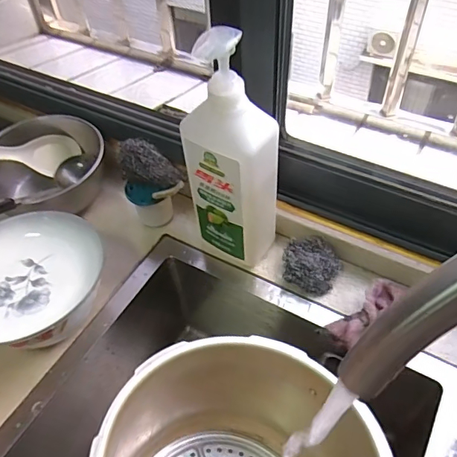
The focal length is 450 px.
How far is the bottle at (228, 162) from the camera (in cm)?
50.1
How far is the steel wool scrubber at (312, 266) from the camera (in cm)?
57.3
